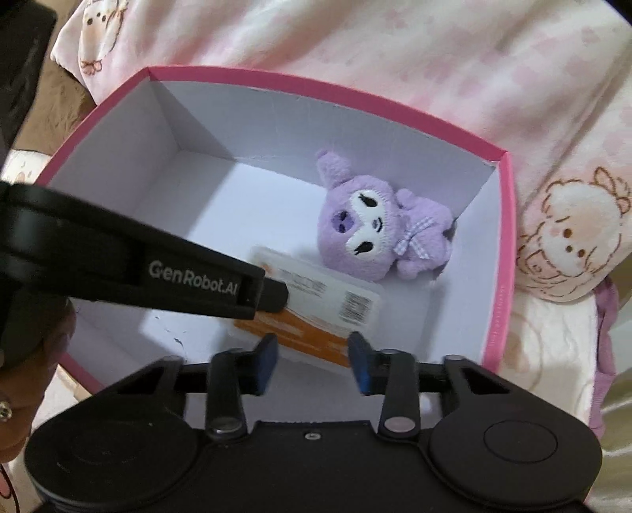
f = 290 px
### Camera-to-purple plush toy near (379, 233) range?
About 19.4 cm

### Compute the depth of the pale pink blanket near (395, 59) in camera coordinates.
About 15.0 cm

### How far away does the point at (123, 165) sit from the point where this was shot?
About 20.6 cm

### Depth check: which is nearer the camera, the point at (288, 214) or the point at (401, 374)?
The point at (401, 374)

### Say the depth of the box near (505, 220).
About 12.7 cm

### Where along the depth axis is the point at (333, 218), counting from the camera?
About 20.2 cm

